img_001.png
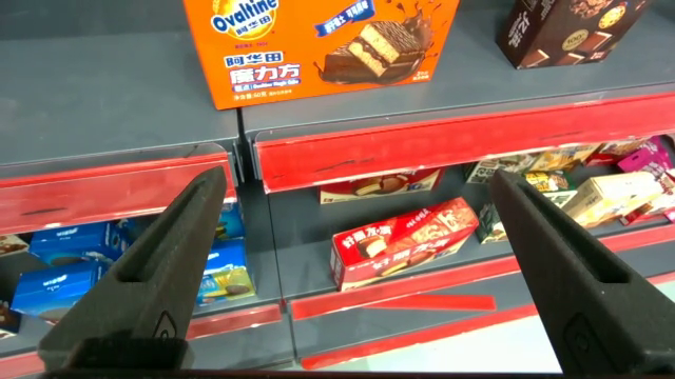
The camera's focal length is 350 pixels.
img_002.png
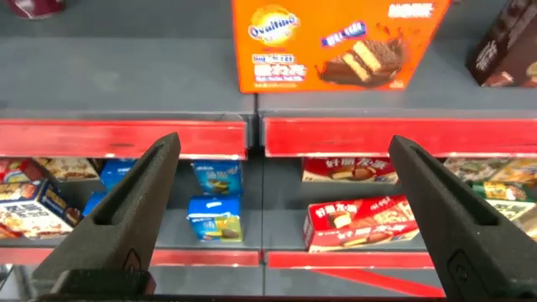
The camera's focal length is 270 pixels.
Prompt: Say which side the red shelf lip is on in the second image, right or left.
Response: Left.

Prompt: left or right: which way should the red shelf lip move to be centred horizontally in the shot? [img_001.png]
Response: Left.

